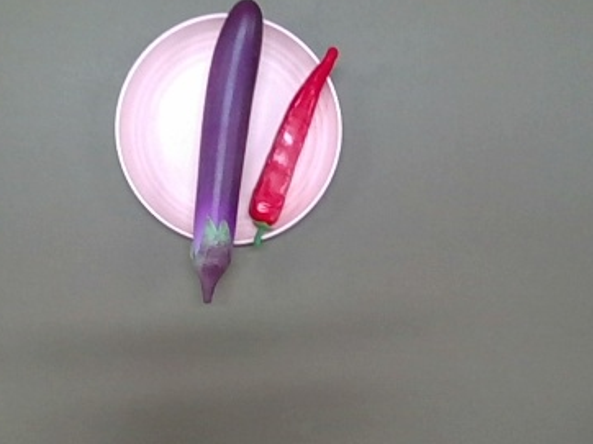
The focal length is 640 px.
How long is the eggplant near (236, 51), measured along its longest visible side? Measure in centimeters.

24.8 centimetres.

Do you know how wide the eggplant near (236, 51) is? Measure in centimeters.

3.8 centimetres.

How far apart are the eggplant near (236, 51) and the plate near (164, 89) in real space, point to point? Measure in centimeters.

8.4 centimetres.

